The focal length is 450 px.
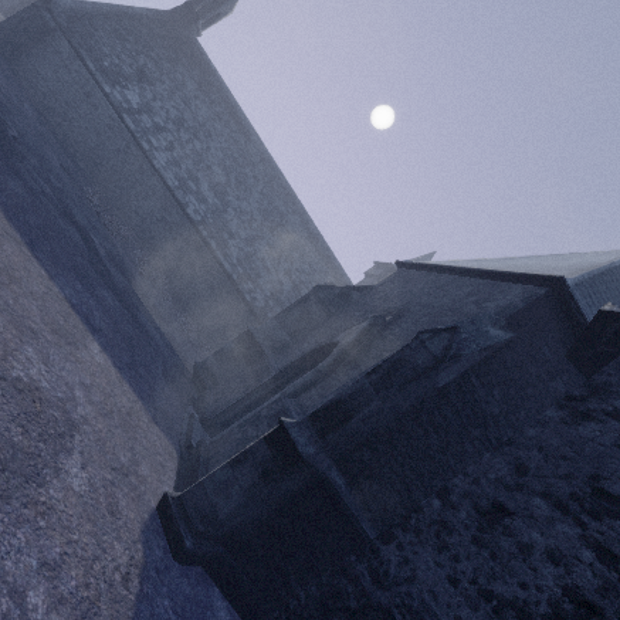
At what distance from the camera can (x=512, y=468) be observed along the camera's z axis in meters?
5.98

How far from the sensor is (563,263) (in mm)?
11400

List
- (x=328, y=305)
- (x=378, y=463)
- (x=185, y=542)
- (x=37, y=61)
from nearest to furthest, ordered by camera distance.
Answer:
(x=185, y=542), (x=378, y=463), (x=328, y=305), (x=37, y=61)

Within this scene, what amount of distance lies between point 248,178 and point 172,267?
24.7ft

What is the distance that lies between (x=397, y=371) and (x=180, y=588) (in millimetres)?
4303

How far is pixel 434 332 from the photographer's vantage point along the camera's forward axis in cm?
732

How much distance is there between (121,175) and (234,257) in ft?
21.4

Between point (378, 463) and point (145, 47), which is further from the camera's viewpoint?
point (145, 47)

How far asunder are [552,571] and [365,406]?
2975mm

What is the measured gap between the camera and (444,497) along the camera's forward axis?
6.18m

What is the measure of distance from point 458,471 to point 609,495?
3.75m

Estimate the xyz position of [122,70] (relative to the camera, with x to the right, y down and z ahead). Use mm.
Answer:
(-9060, -11591, 20392)

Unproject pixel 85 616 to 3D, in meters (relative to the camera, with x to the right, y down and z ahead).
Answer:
(-2.15, 2.89, 4.38)

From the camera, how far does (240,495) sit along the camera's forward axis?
6.72 metres

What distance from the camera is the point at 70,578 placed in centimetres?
446

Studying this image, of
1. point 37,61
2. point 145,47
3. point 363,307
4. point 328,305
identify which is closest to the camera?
point 363,307

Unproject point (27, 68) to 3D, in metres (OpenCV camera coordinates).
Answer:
(-12.64, -10.80, 18.55)

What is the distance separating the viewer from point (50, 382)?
20.3 ft

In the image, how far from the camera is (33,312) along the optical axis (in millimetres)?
6924

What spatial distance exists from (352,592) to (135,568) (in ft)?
8.60

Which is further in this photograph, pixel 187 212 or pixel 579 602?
pixel 187 212

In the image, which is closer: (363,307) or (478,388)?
(478,388)

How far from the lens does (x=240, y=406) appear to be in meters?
11.6
